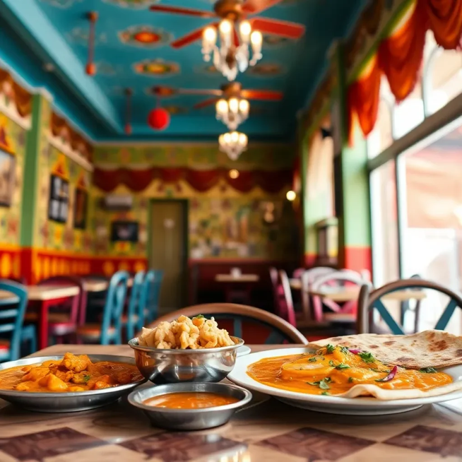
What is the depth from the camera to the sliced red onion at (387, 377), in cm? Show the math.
Opposite edges: (377, 381), (397, 366)
Actual span across the line of sight ≈ 4.2 cm
Span in the image = sqrt((397 - 377)^2 + (381 - 366)^2) = 25 px
Focal length ≈ 450 px
Distance = focal length * actual span / span in the image = 450 * 4.2 / 25 = 75.6 cm
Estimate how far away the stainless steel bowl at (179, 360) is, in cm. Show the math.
Opposite edges: (129, 345), (243, 344)
Actual span across the line of sight ≈ 19.4 cm
Span in the image = sqrt((243 - 129)^2 + (345 - 344)^2) = 114 px
Distance = focal length * actual span / span in the image = 450 * 19.4 / 114 = 76.6 cm
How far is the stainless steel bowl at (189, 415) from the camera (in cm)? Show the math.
Opposite edges: (127, 400), (251, 400)
Actual span across the line of sight ≈ 17.9 cm
Span in the image = 251 - 127 = 124 px
Distance = focal length * actual span / span in the image = 450 * 17.9 / 124 = 65.0 cm
